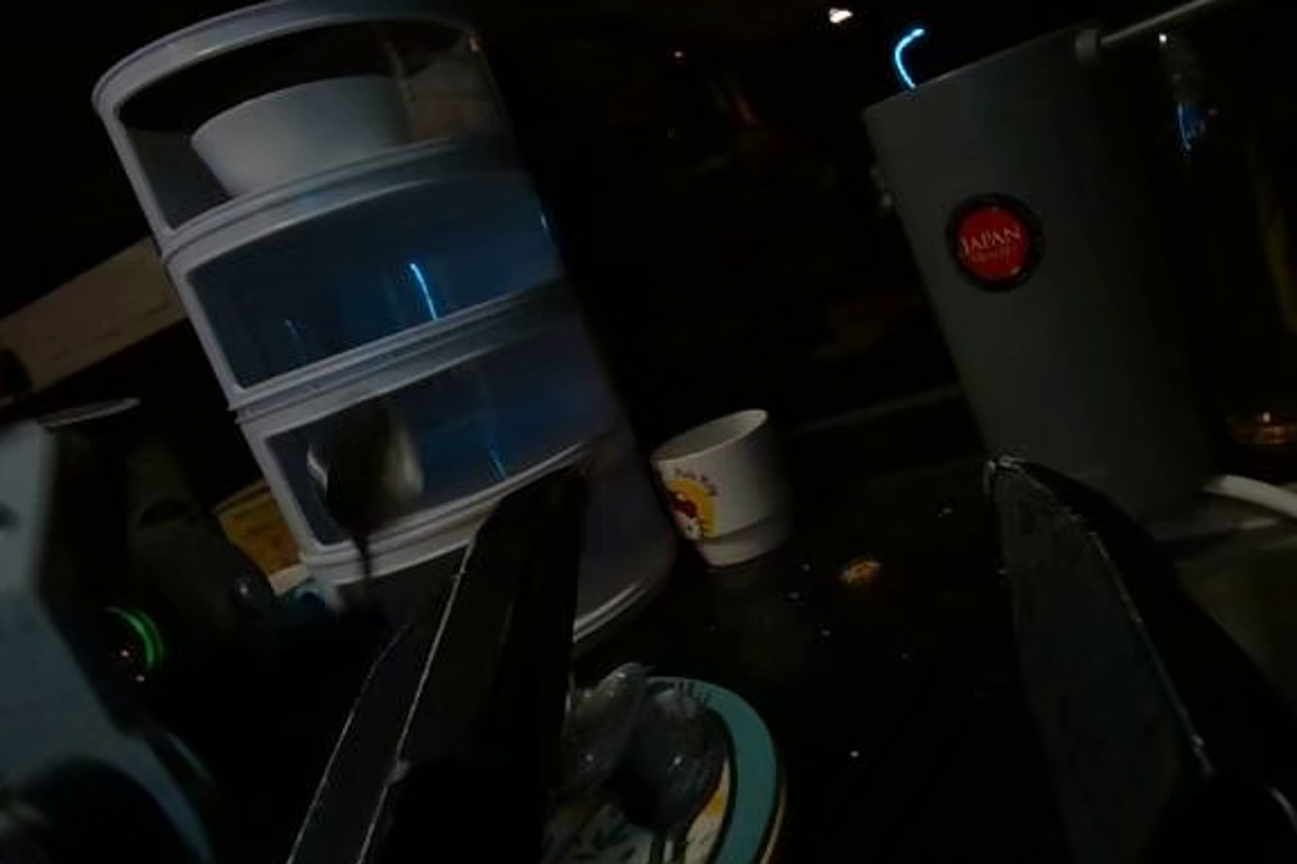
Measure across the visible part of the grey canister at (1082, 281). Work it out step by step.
True size ~ 10.8 cm
Edge pixels: (946, 334), (1163, 251)
Size in the image = sqrt((1163 - 946)**2 + (334 - 251)**2) = 232 px
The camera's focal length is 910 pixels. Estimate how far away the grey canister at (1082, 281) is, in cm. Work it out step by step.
Depth = focal length * true size / size in the image = 910 * 10.8 / 232 = 42.4 cm
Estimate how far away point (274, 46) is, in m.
0.513
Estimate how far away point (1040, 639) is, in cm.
9.2
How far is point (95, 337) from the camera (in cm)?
85.9
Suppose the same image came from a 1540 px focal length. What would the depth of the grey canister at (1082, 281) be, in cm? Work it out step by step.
Depth = focal length * true size / size in the image = 1540 * 10.8 / 232 = 71.7 cm
